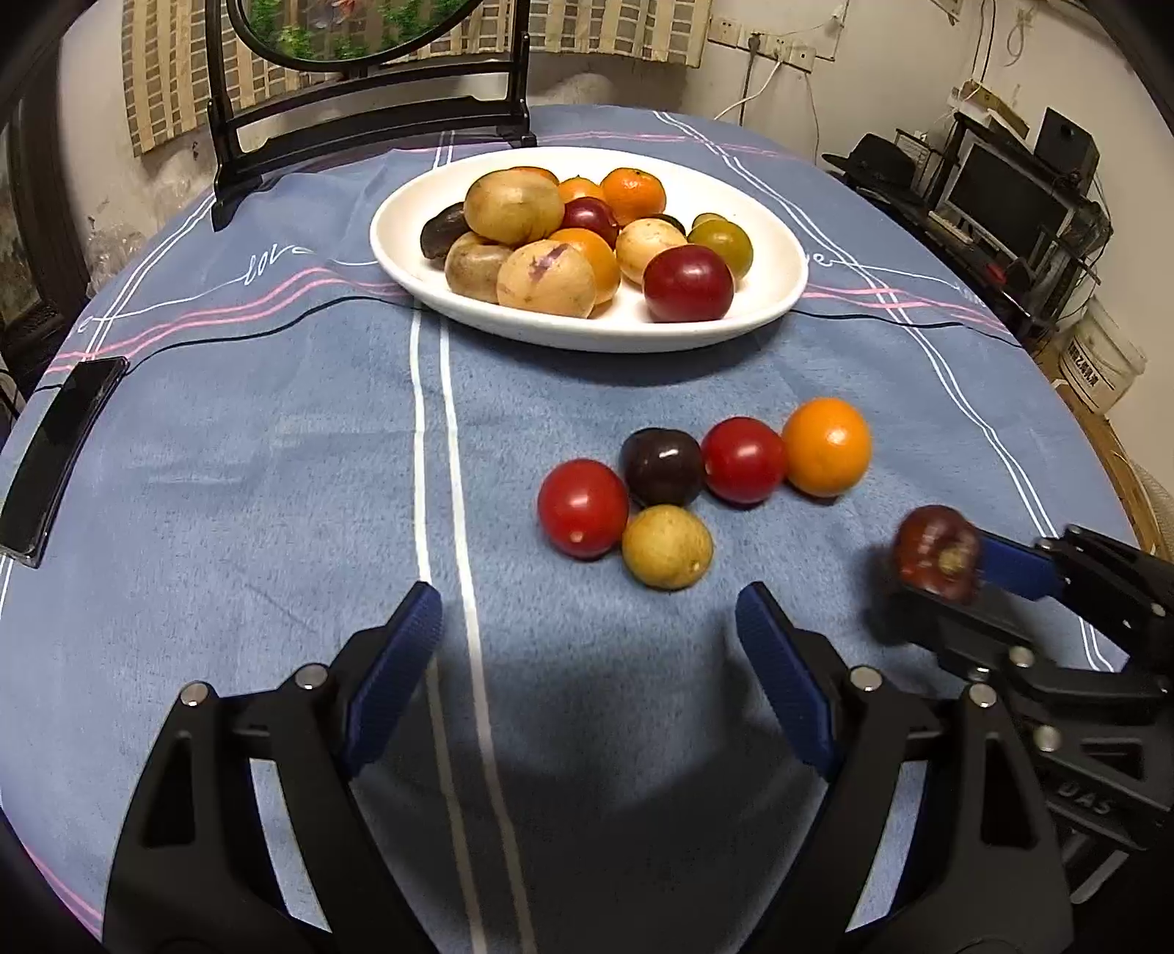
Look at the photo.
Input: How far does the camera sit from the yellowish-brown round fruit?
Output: The range from the camera to the yellowish-brown round fruit is 12.3 centimeters.
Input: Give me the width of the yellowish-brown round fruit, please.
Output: The yellowish-brown round fruit has a width of 2.7 centimeters.
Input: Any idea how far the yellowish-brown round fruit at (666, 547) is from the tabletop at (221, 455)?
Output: Between the yellowish-brown round fruit and the tabletop, the distance is 18.3 centimeters.
